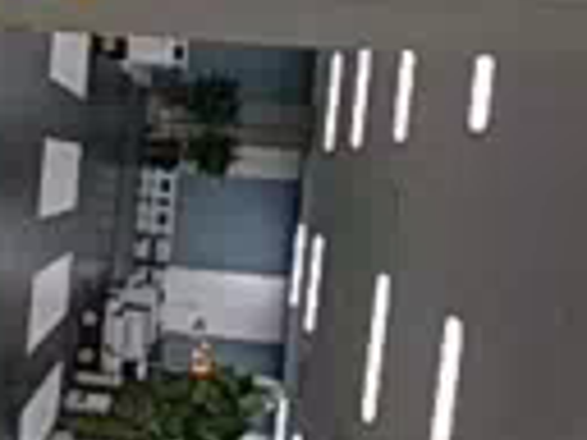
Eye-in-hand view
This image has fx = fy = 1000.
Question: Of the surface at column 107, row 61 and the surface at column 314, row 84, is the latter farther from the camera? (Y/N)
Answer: Y

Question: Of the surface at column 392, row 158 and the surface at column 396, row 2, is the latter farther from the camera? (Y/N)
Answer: N

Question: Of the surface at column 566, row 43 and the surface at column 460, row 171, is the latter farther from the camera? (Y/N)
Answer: Y

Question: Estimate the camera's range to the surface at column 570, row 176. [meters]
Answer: Approximately 4.99 m

